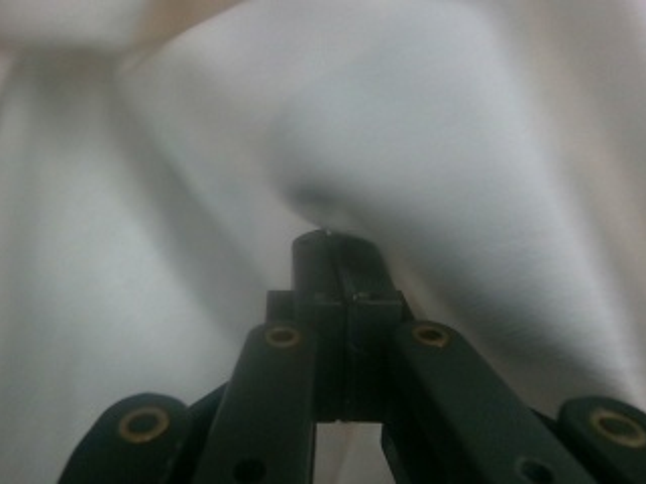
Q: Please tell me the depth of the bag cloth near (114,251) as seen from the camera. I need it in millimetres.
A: 124 millimetres
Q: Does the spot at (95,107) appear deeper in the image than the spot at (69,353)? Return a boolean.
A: True
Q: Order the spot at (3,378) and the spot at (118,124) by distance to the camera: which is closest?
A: The spot at (3,378)
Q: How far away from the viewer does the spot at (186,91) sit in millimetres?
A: 128 millimetres
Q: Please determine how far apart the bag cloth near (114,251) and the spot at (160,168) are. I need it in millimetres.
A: 30 millimetres
